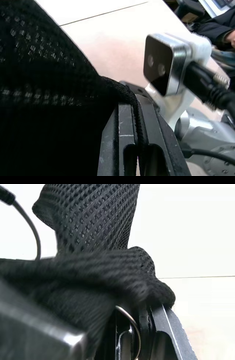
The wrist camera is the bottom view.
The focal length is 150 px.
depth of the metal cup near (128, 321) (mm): 64
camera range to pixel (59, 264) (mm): 61
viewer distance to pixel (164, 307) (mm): 71
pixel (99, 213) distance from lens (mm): 71
